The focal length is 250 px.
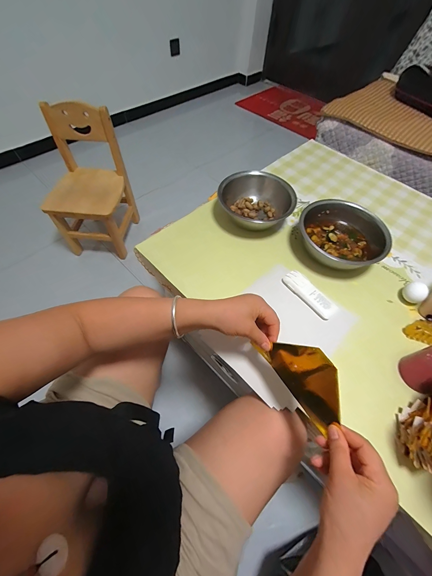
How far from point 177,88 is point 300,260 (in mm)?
2480

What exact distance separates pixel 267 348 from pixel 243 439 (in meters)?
0.161

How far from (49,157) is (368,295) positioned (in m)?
1.898

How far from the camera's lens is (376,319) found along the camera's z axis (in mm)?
529

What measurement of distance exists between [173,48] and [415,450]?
272.8 centimetres

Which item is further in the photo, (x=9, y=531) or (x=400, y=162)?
(x=400, y=162)

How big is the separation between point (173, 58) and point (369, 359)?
101.27 inches

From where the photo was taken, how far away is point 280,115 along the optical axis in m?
2.138

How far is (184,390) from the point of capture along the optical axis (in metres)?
0.877

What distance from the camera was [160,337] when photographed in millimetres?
383

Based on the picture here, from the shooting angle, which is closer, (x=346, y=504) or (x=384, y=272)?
(x=346, y=504)

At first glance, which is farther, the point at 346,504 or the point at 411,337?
the point at 411,337

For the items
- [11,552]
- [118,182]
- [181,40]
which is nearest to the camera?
[11,552]

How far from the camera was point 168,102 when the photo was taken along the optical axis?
1.906 m

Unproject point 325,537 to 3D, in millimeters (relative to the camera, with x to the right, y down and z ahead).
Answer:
(112, 257, 253)

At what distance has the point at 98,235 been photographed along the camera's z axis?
1.035 m

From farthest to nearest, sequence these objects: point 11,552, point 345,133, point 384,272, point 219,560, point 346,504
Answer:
point 345,133 > point 384,272 > point 219,560 > point 346,504 > point 11,552

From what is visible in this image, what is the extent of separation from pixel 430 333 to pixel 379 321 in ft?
0.278

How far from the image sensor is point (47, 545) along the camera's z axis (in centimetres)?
18.4

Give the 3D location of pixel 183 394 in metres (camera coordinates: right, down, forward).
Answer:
(-0.117, 0.377, 0.869)

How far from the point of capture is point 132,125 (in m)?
1.826

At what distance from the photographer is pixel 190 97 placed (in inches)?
80.15

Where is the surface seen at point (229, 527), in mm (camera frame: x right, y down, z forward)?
(20, 347, 355)
